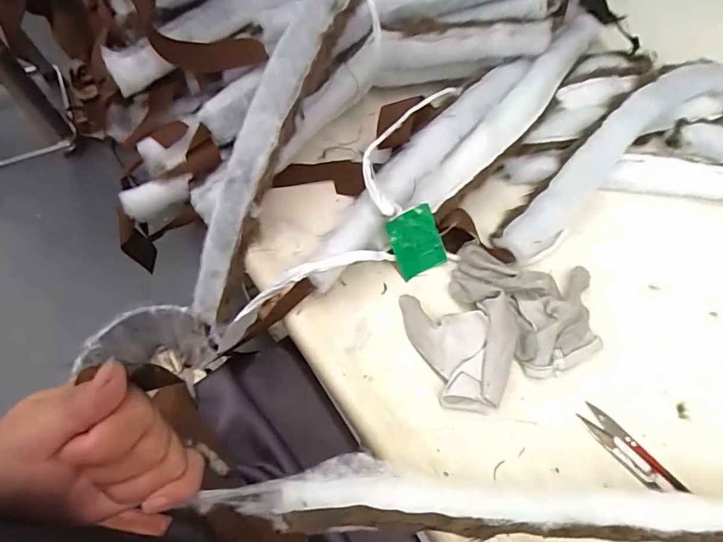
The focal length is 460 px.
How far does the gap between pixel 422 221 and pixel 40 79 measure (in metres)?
1.795

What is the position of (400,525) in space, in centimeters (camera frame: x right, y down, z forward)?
(2.1, 13.6, 24.8)

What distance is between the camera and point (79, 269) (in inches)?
63.89

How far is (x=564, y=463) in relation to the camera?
0.347m

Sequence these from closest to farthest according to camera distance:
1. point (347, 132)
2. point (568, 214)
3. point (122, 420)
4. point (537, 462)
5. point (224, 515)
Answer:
point (122, 420) → point (537, 462) → point (224, 515) → point (568, 214) → point (347, 132)

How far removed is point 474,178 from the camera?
0.424 meters

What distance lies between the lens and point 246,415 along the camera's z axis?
451 millimetres

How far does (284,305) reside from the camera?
1.283 ft

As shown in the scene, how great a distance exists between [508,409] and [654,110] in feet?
1.155

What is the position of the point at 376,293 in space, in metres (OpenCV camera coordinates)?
(0.013, 0.020, 0.407)

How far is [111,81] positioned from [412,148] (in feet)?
0.858

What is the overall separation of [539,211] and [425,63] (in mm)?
184

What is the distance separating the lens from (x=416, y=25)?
1.447ft

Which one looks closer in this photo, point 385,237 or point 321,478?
point 321,478

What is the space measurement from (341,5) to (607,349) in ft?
1.221

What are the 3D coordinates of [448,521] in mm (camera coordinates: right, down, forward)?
(48, 137, 253)

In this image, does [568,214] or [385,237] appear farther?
[568,214]

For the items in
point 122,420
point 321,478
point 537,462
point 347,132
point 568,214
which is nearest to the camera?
point 122,420

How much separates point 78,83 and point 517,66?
1.649 meters

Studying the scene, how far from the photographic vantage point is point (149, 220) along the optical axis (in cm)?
44.4

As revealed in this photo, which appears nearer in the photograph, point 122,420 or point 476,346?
point 122,420

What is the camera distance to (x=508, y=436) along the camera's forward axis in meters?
0.355

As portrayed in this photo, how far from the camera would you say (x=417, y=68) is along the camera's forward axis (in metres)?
0.466
